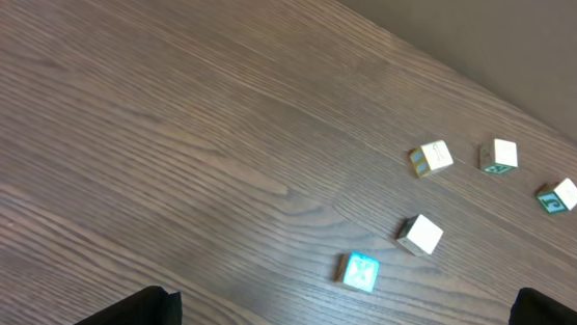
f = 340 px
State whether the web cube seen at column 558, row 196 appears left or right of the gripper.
The answer is right.

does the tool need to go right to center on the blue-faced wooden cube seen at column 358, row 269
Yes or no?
yes

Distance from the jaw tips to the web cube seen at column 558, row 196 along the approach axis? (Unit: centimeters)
Roughly 28.4 cm.

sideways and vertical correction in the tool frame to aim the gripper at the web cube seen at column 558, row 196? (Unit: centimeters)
Move 27.0 cm right and 11.3 cm down.

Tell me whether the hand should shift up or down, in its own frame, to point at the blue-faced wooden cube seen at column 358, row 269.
The gripper should go down.

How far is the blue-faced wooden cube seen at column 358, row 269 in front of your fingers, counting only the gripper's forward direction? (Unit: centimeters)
I'd say 18.1 cm.

